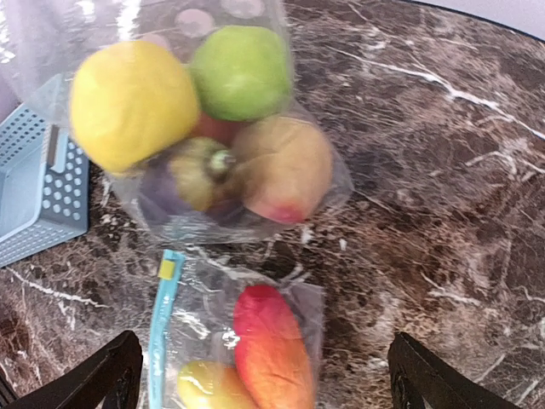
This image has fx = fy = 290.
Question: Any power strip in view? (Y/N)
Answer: N

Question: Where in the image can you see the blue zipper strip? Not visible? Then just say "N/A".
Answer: (163, 333)

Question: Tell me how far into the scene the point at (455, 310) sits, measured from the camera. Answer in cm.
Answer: 18.8 cm

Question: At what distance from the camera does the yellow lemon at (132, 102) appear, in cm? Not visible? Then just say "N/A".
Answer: 12.0 cm

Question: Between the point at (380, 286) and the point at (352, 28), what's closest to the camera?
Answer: The point at (380, 286)

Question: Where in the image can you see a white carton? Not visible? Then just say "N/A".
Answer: N/A

